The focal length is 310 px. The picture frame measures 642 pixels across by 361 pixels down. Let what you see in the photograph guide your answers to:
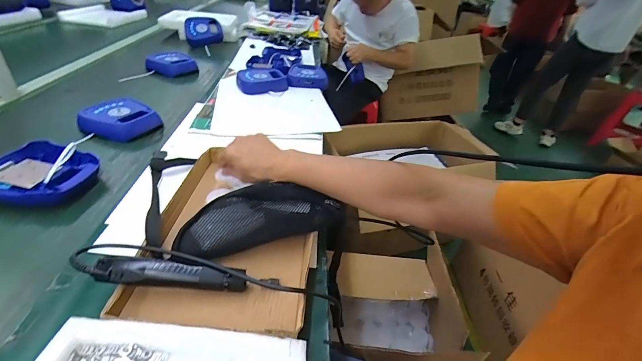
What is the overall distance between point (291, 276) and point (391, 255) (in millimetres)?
661

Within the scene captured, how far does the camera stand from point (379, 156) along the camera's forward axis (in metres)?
1.503

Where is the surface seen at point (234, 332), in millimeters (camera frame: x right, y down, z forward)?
(-106, 187, 381)

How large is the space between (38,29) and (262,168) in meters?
1.788

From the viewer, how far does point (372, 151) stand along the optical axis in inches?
59.09

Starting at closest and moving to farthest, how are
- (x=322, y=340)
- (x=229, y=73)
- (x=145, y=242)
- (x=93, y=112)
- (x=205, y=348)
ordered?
(x=205, y=348)
(x=322, y=340)
(x=145, y=242)
(x=93, y=112)
(x=229, y=73)

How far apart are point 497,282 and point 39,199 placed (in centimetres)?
128.0

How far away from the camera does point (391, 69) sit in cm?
156.5

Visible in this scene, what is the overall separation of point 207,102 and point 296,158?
0.622m

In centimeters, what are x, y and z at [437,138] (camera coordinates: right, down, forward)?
(58.7, -21.1, 155.2)

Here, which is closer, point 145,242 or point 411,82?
point 145,242

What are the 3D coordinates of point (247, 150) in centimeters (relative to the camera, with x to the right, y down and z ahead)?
(-12.9, -5.2, 53.9)

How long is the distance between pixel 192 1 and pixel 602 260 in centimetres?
282.5

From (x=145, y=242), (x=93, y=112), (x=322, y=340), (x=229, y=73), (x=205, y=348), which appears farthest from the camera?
(x=229, y=73)

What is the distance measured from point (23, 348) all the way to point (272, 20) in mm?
1795

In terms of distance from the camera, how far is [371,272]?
1.024 m

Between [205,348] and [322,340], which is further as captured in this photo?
[322,340]

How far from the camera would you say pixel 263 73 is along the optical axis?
1.093 m

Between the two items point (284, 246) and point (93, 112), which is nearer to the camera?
point (284, 246)

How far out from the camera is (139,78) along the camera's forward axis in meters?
1.166

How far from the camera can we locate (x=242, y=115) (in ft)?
3.809

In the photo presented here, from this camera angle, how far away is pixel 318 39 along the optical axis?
1687 mm

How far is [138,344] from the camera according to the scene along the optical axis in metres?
0.367
